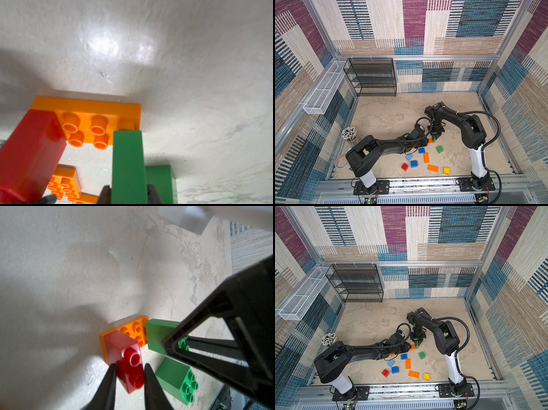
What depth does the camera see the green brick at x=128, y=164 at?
83 mm.
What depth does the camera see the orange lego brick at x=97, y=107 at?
100 mm.
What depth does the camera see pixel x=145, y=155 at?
150 mm.
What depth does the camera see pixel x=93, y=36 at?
75 mm.
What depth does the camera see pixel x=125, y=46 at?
78 mm.
